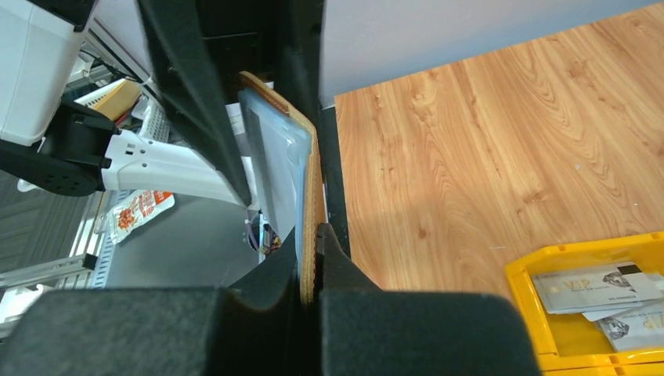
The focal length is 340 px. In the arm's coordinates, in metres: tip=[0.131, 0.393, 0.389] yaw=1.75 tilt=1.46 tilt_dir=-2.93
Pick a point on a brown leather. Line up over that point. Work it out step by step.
Brown leather: pixel (314, 199)
Spot straight below the gripper: (399, 348)
Error right in the image ≈ 0.013 m (as if seen from straight overhead; perspective puts the point's pixel left of the landing spot)
Error up in the image ≈ -0.012 m (as if seen from straight overhead; perspective puts the point's pixel above the landing spot)
Image right, in the arm's axes = (cos(yaw), sin(yaw)) = (cos(1.75), sin(1.75)) = (-0.178, 0.984)
Image up, in the arm's axes = (-sin(yaw), cos(yaw)) = (-0.984, -0.178)
Move = error right × image right + error up × image up = 0.013 × (-0.178, 0.984) + (-0.012) × (-0.984, -0.178) = (0.009, 0.015) m
Goal = tip + move = (0.131, 0.393) + (0.009, 0.015) = (0.140, 0.408) m
Distance to move = √(0.009² + 0.015²) = 0.017 m
Already lined up (within 0.02 m)? 0.017 < 0.02, so yes
